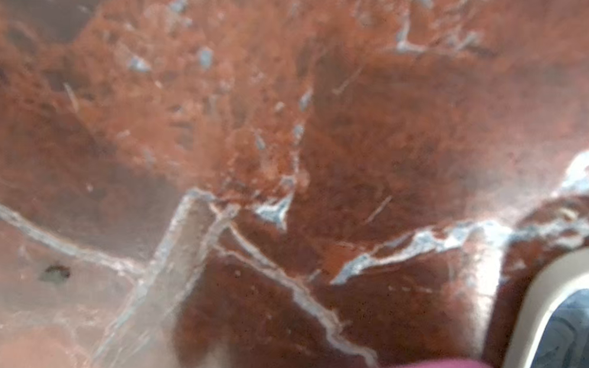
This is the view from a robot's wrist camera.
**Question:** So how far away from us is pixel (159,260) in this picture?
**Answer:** About 3.5 in

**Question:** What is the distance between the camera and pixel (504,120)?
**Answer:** About 2.6 in

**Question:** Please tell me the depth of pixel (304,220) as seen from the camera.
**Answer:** About 3.1 in

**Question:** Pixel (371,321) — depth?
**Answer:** About 3.4 in

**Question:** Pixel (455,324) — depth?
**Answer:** About 3.3 in

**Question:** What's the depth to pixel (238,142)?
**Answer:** About 3.0 in

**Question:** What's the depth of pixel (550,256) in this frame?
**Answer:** About 3.0 in

